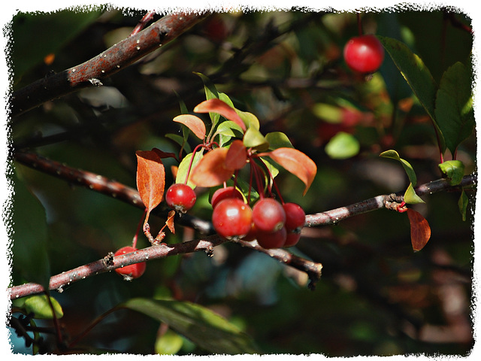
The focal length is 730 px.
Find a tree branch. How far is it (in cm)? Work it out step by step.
Location: (104, 62)
Endpoints: (12, 109), (206, 13)
Apparent size = √((206 - 12)² + (109 - 13)²) = 216 px
Physical size ≈ 7.4 cm
Depth = focal length × physical size / apparent size = 730 × 7.4 / 216 = 25.0 cm
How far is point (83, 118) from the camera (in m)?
0.396
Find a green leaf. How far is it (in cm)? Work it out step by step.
Location: (196, 325)
Endpoints: (130, 299), (258, 350)
Apparent size = √((258 - 130)² + (350 - 299)²) = 138 px
Physical size ≈ 5.2 cm
Depth = focal length × physical size / apparent size = 730 × 5.2 / 138 = 27.5 cm
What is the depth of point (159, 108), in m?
0.391
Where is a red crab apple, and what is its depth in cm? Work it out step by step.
Location: (232, 218)
Endpoints: (222, 200), (242, 236)
Apparent size = √((242 - 222)² + (236 - 200)²) = 41 px
Physical size ≈ 1.3 cm
Depth = focal length × physical size / apparent size = 730 × 1.3 / 41 = 23.1 cm
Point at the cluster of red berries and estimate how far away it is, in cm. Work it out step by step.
Location: (256, 219)
Endpoints: (213, 209), (300, 229)
Apparent size = √((300 - 213)² + (229 - 209)²) = 89 px
Physical size ≈ 2.7 cm
Depth = focal length × physical size / apparent size = 730 × 2.7 / 89 = 22.1 cm
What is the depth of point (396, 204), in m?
0.257
